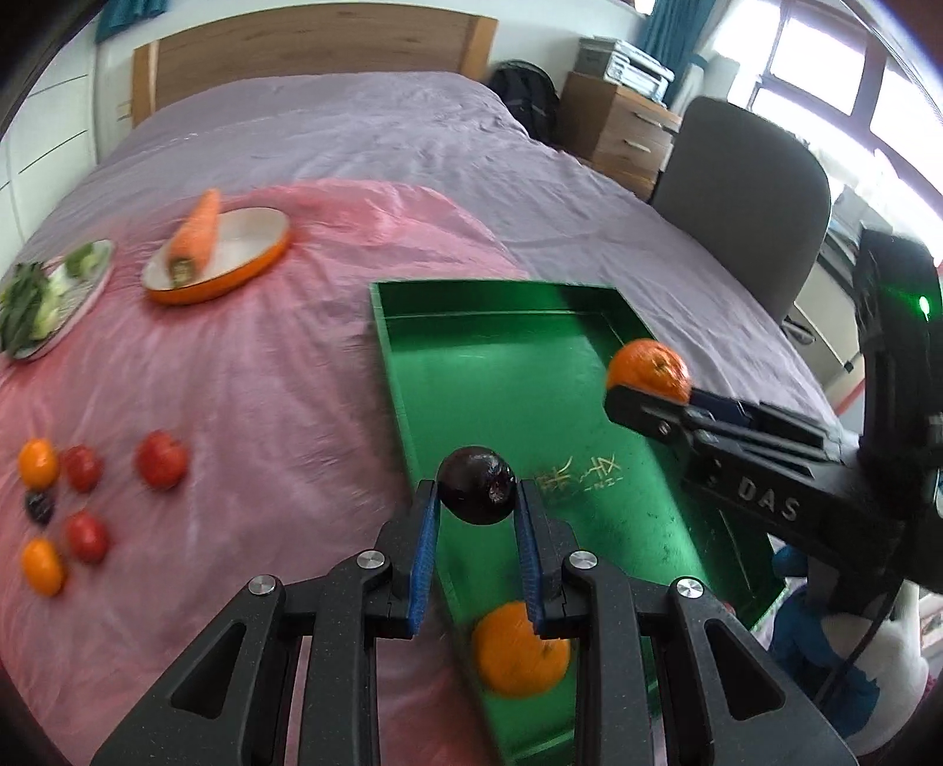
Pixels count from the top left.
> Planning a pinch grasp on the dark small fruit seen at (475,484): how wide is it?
2.5 centimeters
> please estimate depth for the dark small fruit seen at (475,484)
11.1 centimeters
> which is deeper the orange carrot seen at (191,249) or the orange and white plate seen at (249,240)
the orange and white plate
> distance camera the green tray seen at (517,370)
25.2 centimeters
